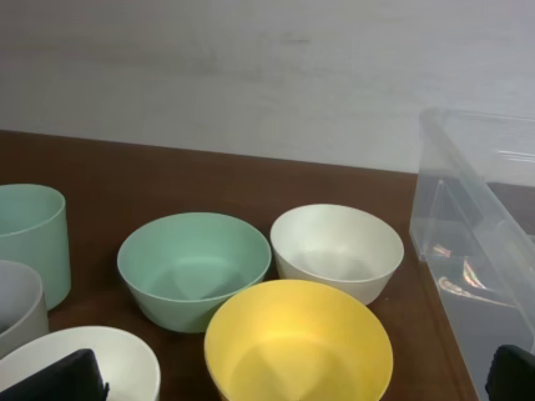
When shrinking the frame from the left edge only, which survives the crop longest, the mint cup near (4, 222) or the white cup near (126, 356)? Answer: The white cup.
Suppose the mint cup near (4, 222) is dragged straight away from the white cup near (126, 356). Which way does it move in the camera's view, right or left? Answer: Left.
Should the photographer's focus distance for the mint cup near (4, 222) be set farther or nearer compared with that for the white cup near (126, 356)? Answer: Farther.
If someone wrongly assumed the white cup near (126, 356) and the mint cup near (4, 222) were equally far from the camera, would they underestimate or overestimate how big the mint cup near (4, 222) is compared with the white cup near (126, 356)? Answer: Underestimate.
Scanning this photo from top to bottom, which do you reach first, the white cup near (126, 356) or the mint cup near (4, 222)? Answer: The mint cup.
